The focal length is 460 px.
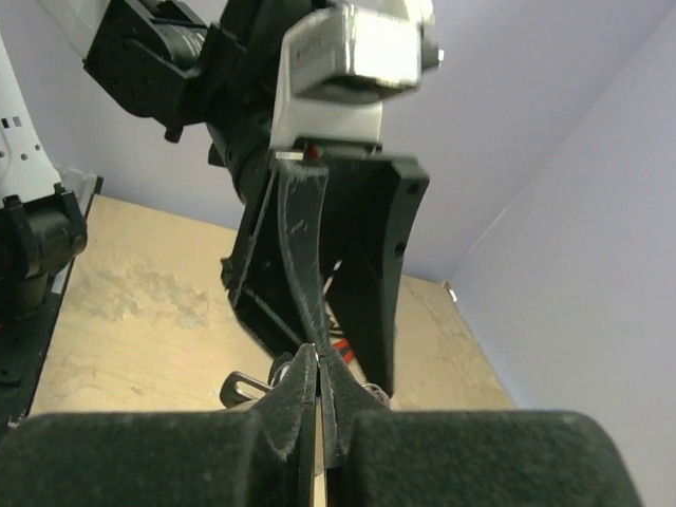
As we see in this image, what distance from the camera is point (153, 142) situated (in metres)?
0.693

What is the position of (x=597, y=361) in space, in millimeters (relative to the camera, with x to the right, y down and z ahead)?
(406, 170, 722)

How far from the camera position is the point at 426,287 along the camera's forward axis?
97.5 cm

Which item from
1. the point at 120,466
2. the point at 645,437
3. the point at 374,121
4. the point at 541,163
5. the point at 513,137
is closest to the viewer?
the point at 120,466

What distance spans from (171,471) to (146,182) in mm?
770

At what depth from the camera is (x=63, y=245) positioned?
420 mm

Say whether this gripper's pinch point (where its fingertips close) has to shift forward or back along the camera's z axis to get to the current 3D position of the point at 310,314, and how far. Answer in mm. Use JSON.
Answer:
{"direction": "forward", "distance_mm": 61}

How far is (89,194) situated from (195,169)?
0.163 meters

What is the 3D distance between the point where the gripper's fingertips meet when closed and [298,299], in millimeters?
62

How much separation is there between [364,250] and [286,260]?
0.172 ft

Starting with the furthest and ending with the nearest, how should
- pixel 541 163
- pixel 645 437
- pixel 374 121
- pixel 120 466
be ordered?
pixel 541 163
pixel 645 437
pixel 374 121
pixel 120 466

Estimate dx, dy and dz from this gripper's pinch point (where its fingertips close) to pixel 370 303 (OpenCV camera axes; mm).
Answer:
(23, -2, 92)

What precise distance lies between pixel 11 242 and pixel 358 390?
408 millimetres

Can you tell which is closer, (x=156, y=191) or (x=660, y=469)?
(x=660, y=469)

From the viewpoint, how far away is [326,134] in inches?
8.41

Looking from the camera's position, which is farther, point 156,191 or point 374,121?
point 156,191

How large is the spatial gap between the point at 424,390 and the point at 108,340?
0.455m

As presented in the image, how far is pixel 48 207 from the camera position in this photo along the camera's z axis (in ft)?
1.341

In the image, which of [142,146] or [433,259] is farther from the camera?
[433,259]

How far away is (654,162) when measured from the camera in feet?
2.383

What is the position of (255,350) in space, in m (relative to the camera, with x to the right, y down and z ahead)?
(-0.111, 0.129, 0.607)

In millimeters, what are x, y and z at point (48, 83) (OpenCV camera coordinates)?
(-394, -230, 609)

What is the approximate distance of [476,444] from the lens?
0.108 feet

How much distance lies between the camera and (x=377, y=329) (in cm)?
23.7

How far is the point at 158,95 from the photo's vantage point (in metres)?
0.271

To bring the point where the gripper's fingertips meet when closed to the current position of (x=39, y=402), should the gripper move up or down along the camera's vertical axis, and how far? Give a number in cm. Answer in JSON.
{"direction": "down", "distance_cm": 11.4}

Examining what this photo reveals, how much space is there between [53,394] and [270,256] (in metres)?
0.350
